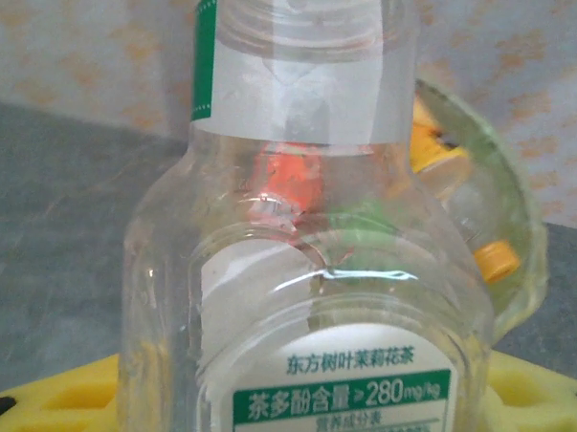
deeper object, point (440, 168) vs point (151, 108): point (151, 108)
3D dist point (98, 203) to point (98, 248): 0.07 meters
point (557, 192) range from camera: 0.64 meters
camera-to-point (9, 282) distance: 0.43 meters
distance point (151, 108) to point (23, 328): 0.32 meters
